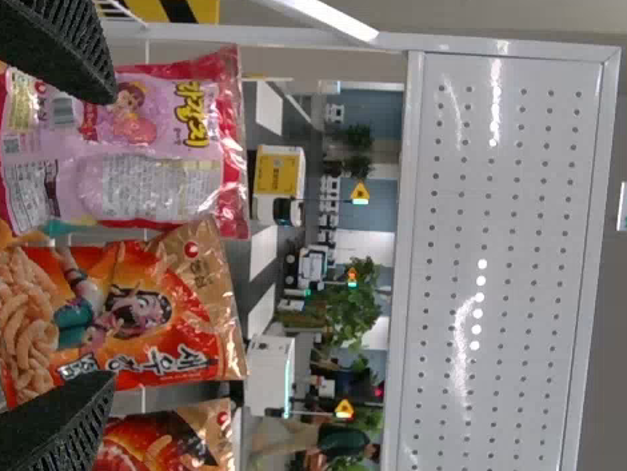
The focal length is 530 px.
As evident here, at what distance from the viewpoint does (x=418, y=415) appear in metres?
0.51

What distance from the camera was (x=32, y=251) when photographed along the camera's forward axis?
1.482 feet

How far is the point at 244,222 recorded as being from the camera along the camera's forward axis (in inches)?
19.71

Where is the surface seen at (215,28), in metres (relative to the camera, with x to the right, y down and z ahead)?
(-0.088, -0.187, 0.474)

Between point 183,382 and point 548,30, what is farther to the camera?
point 548,30

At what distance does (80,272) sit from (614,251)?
8.091 feet

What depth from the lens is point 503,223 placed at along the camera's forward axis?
0.49m

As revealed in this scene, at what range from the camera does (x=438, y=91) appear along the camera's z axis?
0.48 m

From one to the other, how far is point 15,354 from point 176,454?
0.17m

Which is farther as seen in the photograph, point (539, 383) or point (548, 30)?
point (548, 30)

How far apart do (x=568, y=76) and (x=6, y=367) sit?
55.9 centimetres

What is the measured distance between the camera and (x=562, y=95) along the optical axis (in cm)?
47.1

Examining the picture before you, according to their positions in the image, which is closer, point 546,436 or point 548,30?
point 546,436

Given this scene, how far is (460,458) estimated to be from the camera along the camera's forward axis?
51.5 centimetres

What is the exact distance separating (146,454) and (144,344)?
0.332 ft

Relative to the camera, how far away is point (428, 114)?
1.574 ft

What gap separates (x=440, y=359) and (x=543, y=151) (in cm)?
21.9

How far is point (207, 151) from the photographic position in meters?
0.46

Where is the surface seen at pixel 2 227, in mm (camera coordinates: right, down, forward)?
(-242, -6, 409)

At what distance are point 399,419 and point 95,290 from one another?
309 mm

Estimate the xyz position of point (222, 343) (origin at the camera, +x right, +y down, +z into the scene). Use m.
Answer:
(-0.085, 0.101, 0.492)
